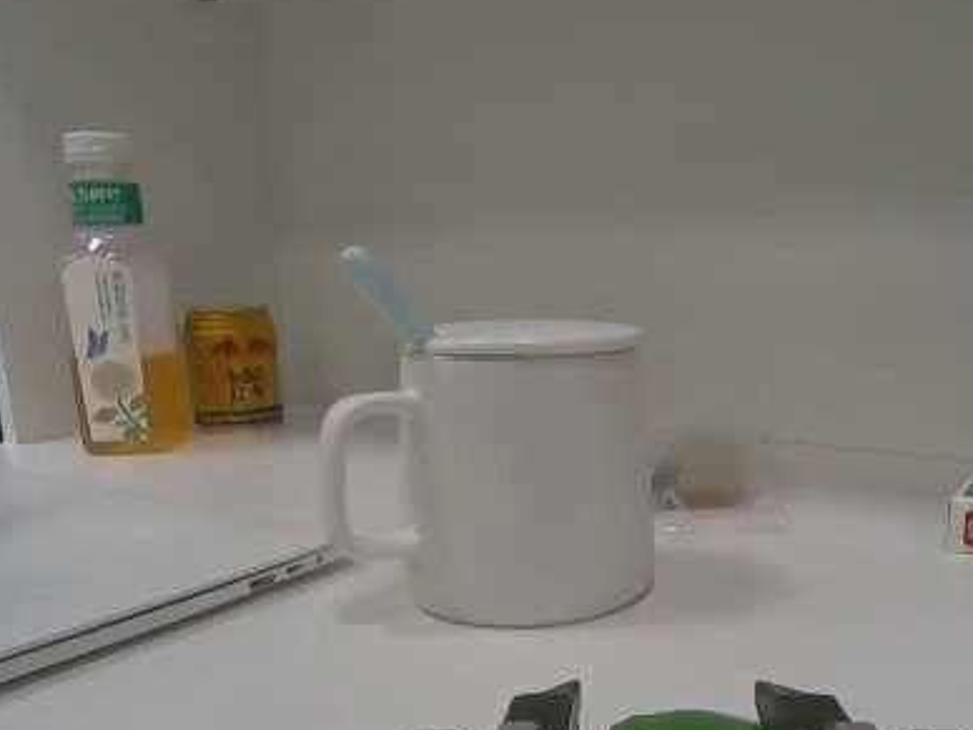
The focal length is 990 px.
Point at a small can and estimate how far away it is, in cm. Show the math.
Location: (229, 367)
Edge pixels: (227, 306), (237, 424)
Size in pixels = sqrt((237 - 227)^2 + (424 - 306)^2) = 118 px
True size: about 8.7 cm
Depth = focal length * true size / size in pixels = 990 * 8.7 / 118 = 73.0 cm
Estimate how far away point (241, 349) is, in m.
0.72
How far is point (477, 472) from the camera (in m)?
0.33
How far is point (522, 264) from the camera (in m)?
0.73
